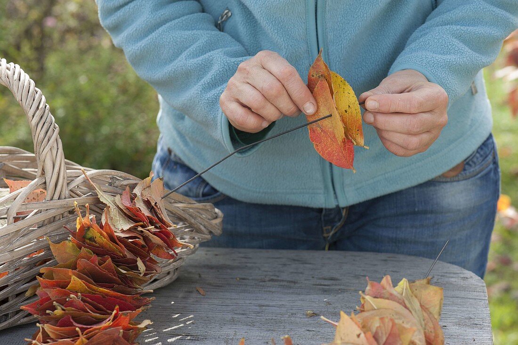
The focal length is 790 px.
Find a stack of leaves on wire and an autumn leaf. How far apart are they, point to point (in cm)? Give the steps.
Stack of leaves on wire: pixel (104, 271), depth ≈ 71.6 cm
Autumn leaf: pixel (341, 120), depth ≈ 75.2 cm
Offset in the image plane ≈ 26.0 cm
Depth offset = 75.2 - 71.6 = 3.6 cm
Straight-line distance = √(offset in the image plane² + depth offset²) = √(26.0² + 3.6²) = 26.2 cm
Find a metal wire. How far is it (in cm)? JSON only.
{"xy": [244, 148], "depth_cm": 78.7}
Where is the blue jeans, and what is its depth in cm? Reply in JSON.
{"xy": [368, 217], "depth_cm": 101.2}
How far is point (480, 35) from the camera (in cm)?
87.9
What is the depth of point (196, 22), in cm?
93.2
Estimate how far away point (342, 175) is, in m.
0.959
